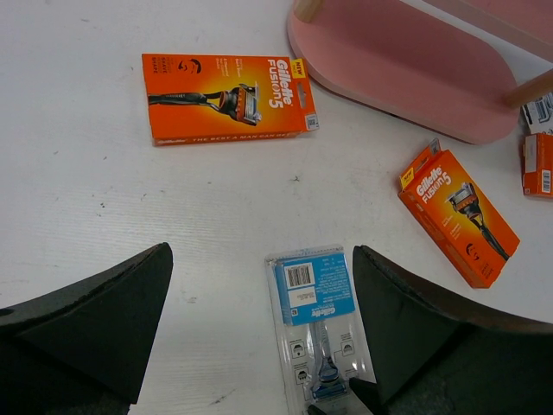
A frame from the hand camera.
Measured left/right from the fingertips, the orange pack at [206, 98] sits 8 centimetres to the left.
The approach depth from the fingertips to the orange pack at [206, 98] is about 26 centimetres.
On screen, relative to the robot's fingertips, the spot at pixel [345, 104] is higher.
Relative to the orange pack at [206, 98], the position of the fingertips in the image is lower.
